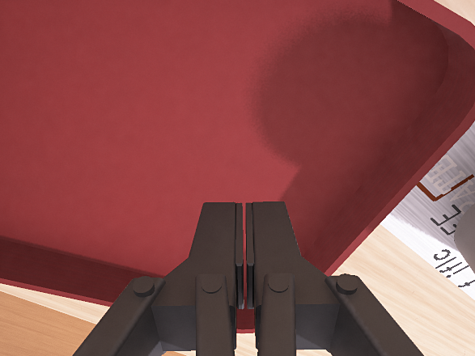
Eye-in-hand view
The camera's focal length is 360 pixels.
Input: So is point (x=323, y=141) left of the fingers, or right of them?
A) left B) right
Output: B
Input: How far left or right should I steer the arm to line up with point (x=141, y=155)?
A) 5.1 cm right B) 5.1 cm left
Output: B
Input: How far does the tray at (x=207, y=116) sit from the gripper fingertips?
A) 49.0 cm B) 7.3 cm C) 13.7 cm D) 26.0 cm
Output: B
Input: does point (x=271, y=83) fall within 3.6 cm of gripper tips
A) Yes B) No
Output: B
